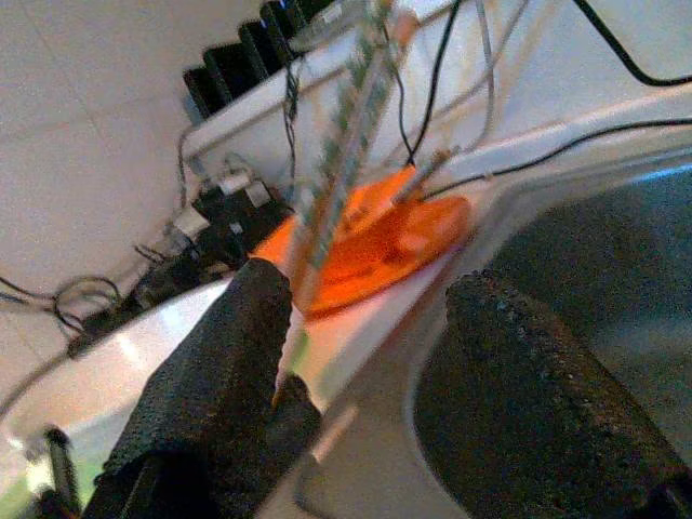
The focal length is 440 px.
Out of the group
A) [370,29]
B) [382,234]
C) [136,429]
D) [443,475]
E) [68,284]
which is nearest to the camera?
[136,429]

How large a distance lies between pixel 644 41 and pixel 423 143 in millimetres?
244

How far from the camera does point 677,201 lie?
0.366 metres

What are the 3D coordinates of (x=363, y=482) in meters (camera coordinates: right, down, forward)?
(0.008, 0.106, 0.200)

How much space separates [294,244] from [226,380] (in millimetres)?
75

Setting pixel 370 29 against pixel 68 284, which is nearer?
pixel 370 29

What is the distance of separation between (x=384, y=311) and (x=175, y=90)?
778 mm

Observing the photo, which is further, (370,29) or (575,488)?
(370,29)

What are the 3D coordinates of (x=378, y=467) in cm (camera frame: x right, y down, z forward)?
(1.5, 10.1, 20.5)

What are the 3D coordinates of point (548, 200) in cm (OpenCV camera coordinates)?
(19.1, -5.1, 41.1)

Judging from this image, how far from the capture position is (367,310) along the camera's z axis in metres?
0.366

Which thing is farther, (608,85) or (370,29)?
(608,85)

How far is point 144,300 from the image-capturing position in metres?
0.593

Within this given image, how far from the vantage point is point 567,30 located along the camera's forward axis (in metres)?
0.426

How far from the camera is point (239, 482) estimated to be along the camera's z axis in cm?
6.2

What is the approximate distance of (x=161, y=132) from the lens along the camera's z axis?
2.848ft

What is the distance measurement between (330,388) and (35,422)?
0.612ft

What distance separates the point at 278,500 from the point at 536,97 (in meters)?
0.464

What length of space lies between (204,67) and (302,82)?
332 mm

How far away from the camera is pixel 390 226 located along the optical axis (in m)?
0.400

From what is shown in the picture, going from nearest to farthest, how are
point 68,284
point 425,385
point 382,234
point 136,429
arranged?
point 136,429 < point 425,385 < point 382,234 < point 68,284

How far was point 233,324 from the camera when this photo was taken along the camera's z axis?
0.242ft

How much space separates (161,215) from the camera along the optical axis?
2.767 feet
